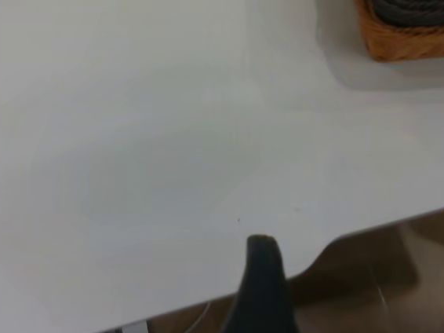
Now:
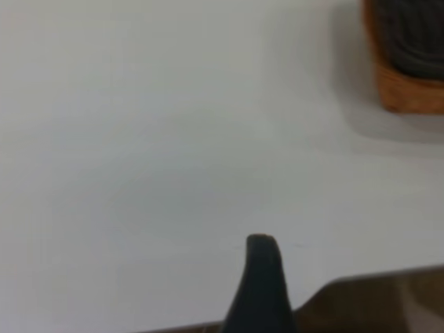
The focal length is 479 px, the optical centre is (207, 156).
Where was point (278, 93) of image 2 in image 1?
[264, 54]
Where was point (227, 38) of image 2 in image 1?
[206, 1]
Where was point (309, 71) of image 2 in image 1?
[293, 28]
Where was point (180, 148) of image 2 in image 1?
[171, 122]
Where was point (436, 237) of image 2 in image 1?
[431, 184]
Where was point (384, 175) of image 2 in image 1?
[377, 127]
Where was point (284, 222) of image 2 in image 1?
[282, 186]
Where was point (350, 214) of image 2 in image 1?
[346, 171]
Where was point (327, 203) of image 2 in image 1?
[322, 162]
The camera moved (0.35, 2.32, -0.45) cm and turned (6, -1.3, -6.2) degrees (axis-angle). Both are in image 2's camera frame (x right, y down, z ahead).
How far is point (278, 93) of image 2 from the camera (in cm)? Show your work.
Match in image 1: (264, 54)
Lens distortion: small
With the camera's turn undone = (264, 54) rotated by (-6, 1.3, 6.2) degrees = (282, 112)
Shift in y = 112 - 93 = 19 px
Pixels from centre = 112 - 156 = -44 px
Depth = (focal length × move down - pixels from centre × move ahead) / shift = (479 × 2.32 - (-44) × (-0.45)) / 19 = (1111.28 - 19.8) / 19 = 1091.48 / 19 = 57.4 cm
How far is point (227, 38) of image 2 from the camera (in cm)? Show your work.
Match in image 1: (206, 1)
Lens distortion: small
With the camera's turn undone = (206, 1) rotated by (-6, 1.3, 6.2) degrees = (230, 56)
Shift in y = 56 - 38 = 18 px
Pixels from centre = 56 - 156 = -100 px
Depth = (focal length × move down - pixels from centre × move ahead) / shift = (479 × 2.32 - (-100) × (-0.45)) / 18 = (1111.28 - 45) / 18 = 1066.28 / 18 = 59.2 cm
